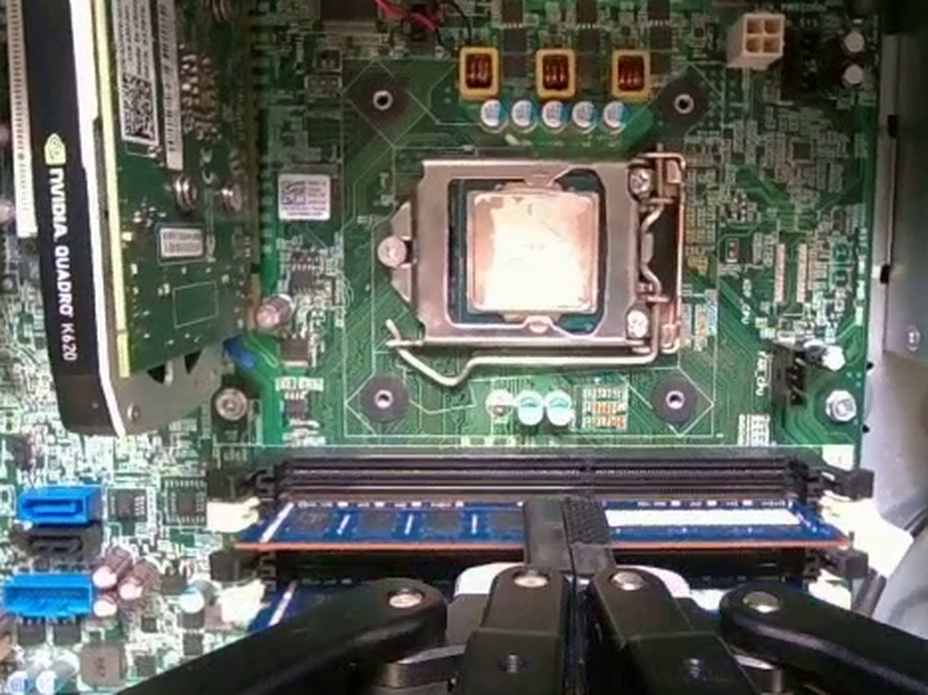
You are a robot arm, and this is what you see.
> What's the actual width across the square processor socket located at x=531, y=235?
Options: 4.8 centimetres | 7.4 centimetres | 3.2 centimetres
3.2 centimetres
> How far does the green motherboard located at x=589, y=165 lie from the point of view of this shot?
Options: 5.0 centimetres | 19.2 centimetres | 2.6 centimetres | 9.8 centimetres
19.2 centimetres
